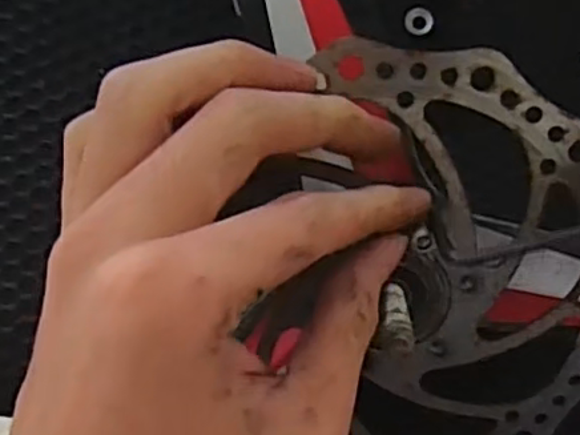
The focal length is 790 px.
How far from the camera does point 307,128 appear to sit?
0.20 meters

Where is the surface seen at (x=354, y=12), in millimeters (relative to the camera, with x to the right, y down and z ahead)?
(21, -63, 245)

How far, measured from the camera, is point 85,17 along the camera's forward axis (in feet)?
1.06

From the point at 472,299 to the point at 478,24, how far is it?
0.15m

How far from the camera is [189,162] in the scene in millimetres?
190

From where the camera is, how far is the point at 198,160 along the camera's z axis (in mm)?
190

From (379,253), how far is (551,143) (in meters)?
0.06

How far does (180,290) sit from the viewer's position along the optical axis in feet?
0.55

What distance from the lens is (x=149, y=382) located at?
17.2 cm

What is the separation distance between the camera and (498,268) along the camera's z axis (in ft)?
0.79

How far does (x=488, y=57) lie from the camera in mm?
217

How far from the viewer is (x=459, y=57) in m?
0.22

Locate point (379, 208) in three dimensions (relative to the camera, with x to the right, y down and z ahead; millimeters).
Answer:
(24, -2, 205)

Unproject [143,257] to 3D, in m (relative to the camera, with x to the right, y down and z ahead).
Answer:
(-0.030, 0.009, 0.170)
